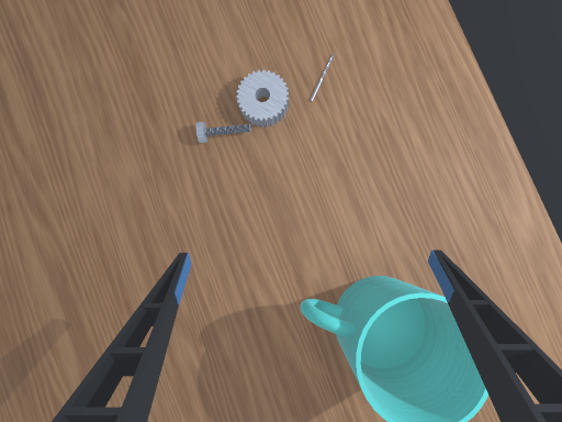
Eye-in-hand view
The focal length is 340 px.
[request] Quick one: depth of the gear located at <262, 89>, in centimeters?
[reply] Roughly 31.5 cm
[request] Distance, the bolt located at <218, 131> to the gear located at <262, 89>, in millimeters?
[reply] Roughly 57 mm
